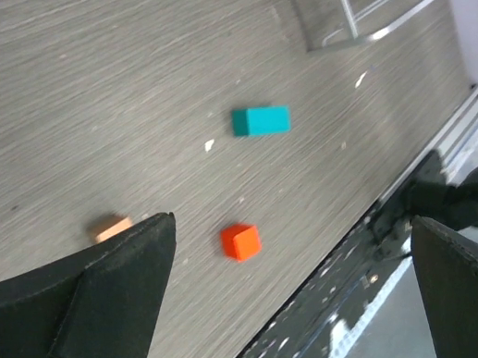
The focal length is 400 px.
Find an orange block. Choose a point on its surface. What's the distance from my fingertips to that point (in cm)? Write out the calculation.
Where the fingertips would meet: at (291, 220), depth ~ 14.9 cm
Orange block: at (239, 237), depth ~ 35.9 cm
Forward = object depth - fingertip depth = 35.9 - 14.9 = 21.0 cm
Right of the fingertips ~ -5.0 cm
Down from the fingertips ~ 4.0 cm
Straight-line distance = sqrt(forward**2 + right**2 + down**2) = sqrt(21.0**2 + (-5.0)**2 + 4.0**2) = 22.0 cm
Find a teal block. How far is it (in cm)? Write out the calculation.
Position in the image: (259, 121)
Edge pixels: (232, 123), (289, 119)
Apparent size = sqrt((289 - 232)**2 + (123 - 119)**2) = 57 px
Actual size ~ 5.6 cm
Depth = focal length * actual size / apparent size = 400 * 5.6 / 57 = 39.3 cm
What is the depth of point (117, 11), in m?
0.300
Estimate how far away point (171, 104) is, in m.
0.334
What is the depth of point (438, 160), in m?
0.637
